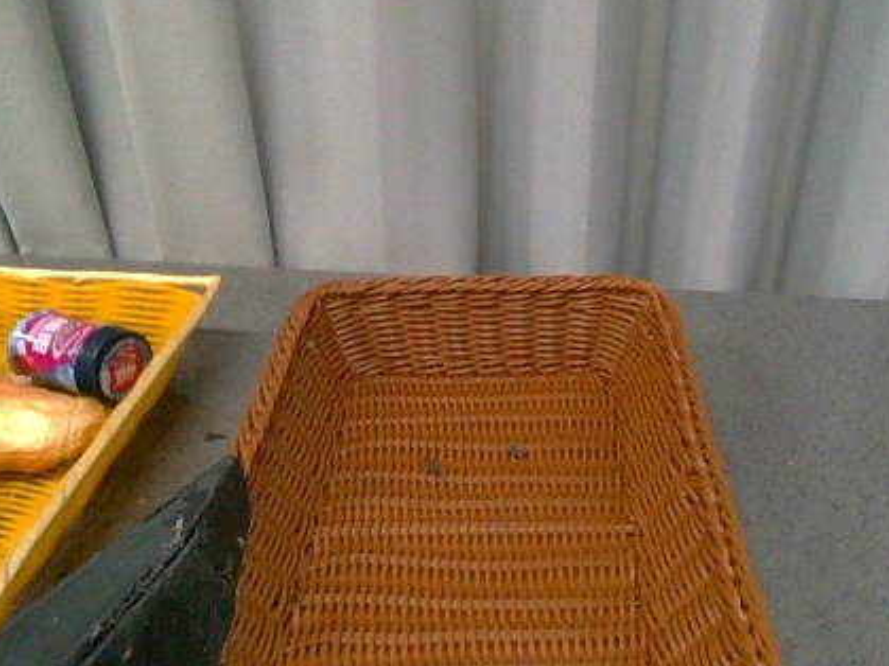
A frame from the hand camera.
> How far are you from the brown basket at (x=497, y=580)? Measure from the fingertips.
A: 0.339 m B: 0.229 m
A
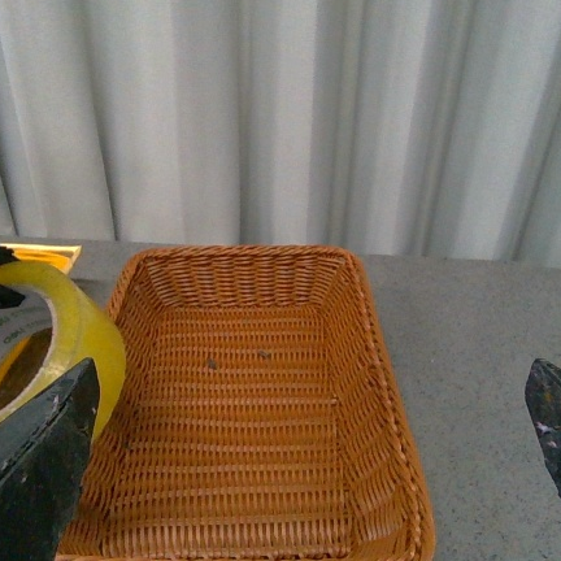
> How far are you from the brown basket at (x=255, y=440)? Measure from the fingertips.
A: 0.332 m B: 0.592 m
A
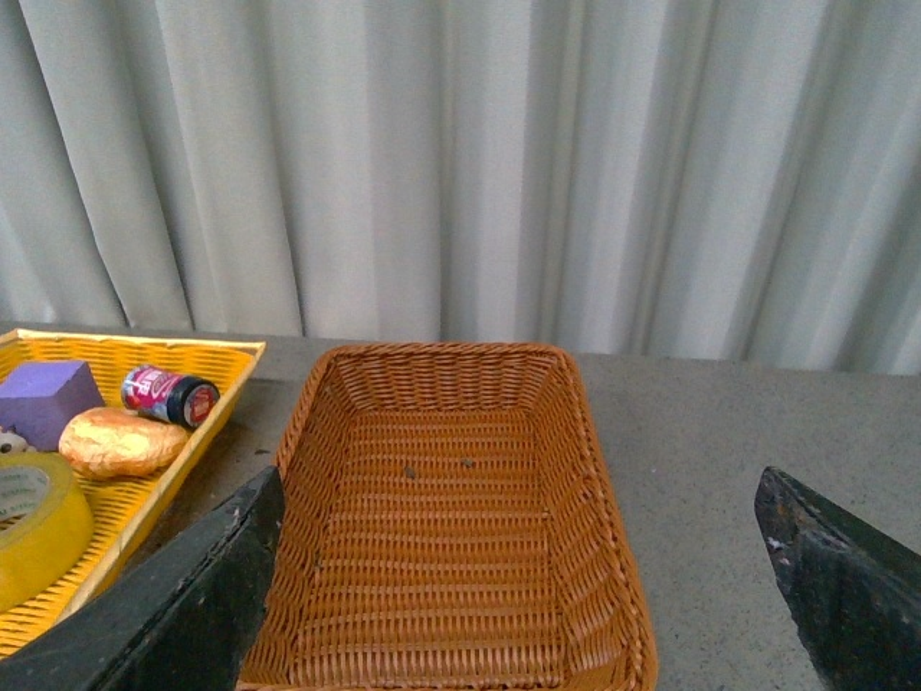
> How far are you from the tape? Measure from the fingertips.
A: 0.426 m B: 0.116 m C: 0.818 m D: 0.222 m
A
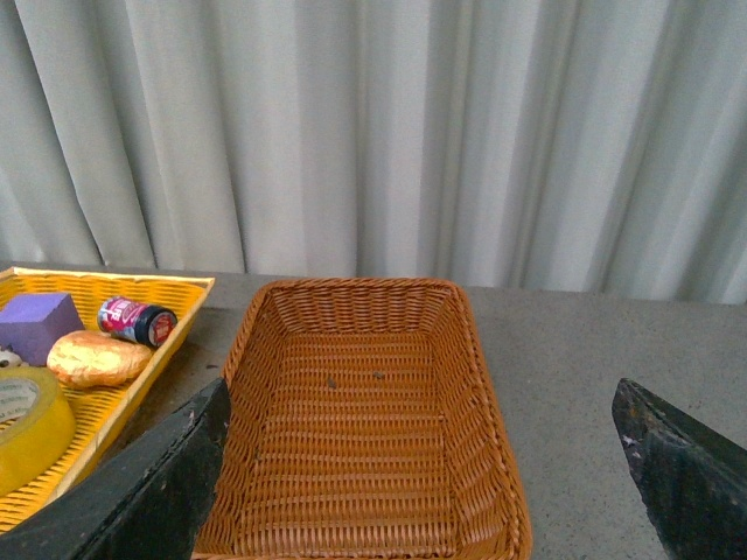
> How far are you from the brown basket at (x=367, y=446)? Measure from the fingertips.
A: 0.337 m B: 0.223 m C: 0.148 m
A
